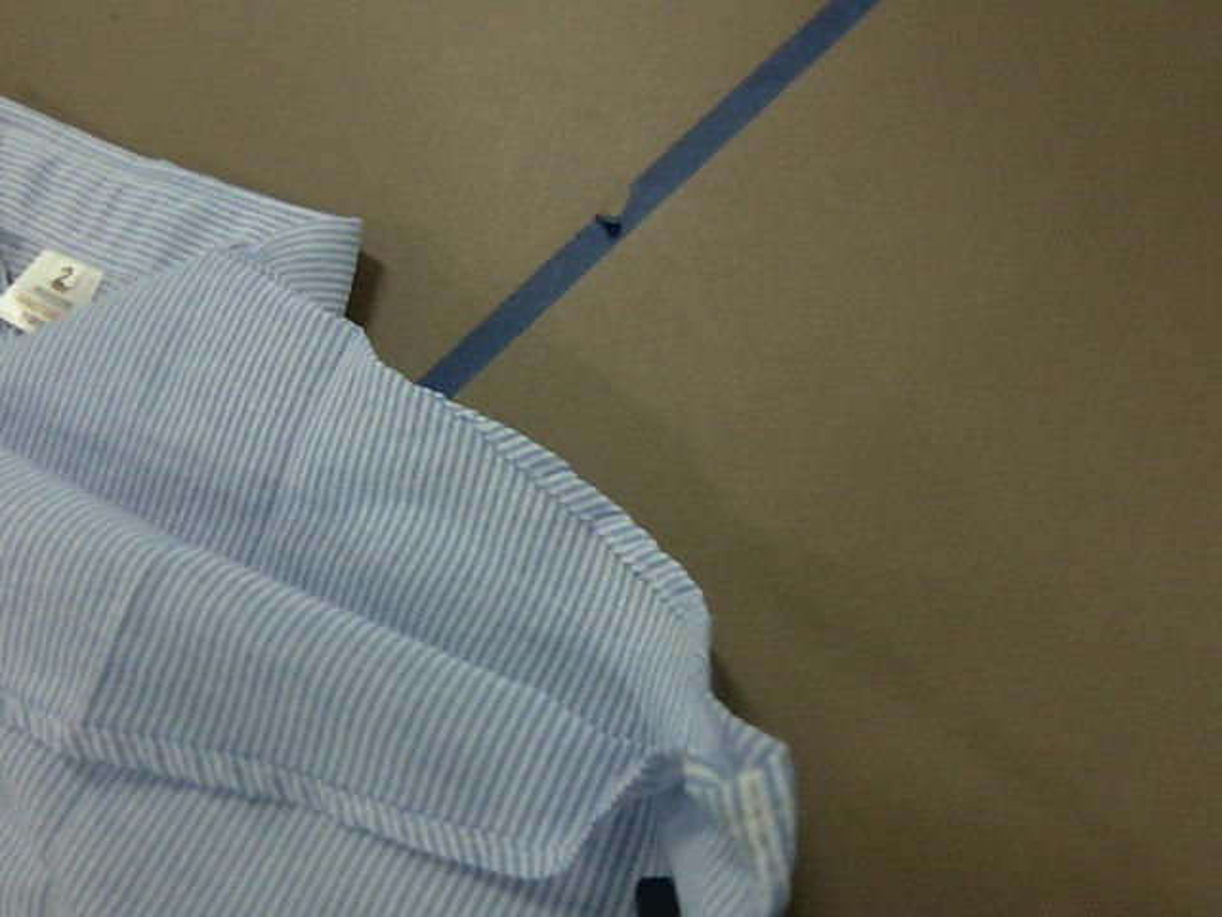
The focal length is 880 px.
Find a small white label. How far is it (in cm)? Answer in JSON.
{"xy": [58, 285], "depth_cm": 24.3}
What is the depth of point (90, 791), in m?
0.171
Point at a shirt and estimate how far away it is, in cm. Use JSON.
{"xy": [340, 658], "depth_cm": 16.7}
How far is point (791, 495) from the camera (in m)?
0.180
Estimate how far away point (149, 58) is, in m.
0.269
